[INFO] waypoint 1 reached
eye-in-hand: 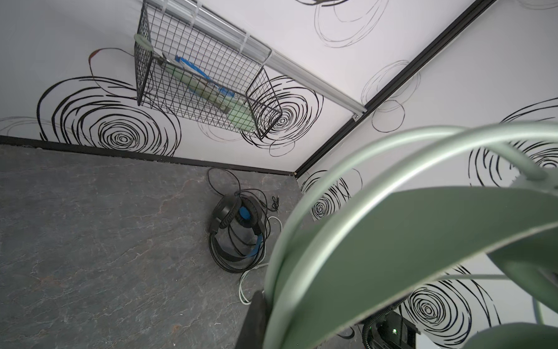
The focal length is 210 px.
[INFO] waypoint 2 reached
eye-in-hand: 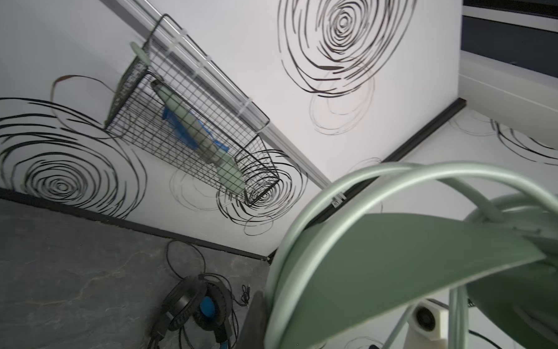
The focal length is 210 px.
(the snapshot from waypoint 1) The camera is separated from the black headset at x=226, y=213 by 59.2 cm.
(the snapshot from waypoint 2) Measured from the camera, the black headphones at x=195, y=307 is 42.0 cm away.
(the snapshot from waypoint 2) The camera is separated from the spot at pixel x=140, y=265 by 47.7 cm.
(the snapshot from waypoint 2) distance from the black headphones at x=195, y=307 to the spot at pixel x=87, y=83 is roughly 44.6 cm
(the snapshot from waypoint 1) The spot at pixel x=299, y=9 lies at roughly 48.9 cm from the camera.
